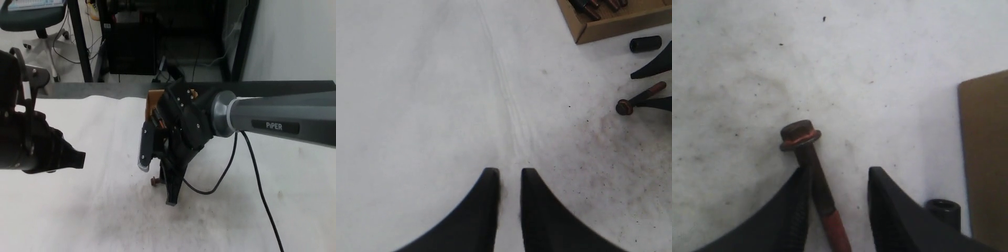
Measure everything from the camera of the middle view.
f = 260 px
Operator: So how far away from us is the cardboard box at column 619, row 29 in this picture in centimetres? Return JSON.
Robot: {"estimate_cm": 33.7}
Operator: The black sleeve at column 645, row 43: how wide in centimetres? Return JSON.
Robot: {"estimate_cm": 1.9}
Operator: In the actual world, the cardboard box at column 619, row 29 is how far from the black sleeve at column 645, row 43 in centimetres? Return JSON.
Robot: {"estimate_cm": 3.6}
